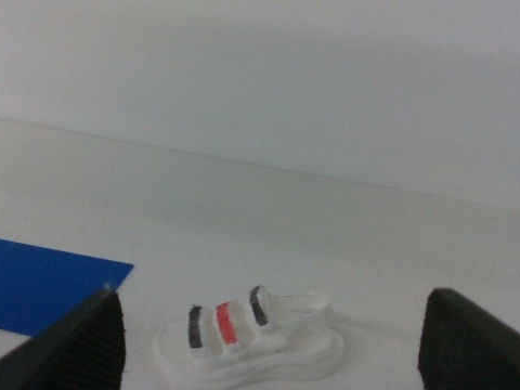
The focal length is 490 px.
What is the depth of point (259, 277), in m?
0.43
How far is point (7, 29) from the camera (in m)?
0.66
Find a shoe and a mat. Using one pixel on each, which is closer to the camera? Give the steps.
Shoe: at (247, 338), depth ≈ 30.7 cm
Mat: at (3, 278), depth ≈ 39.6 cm
Compare the depths: 30.7 < 39.6
Closer to the camera: shoe
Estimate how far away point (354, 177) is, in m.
0.64
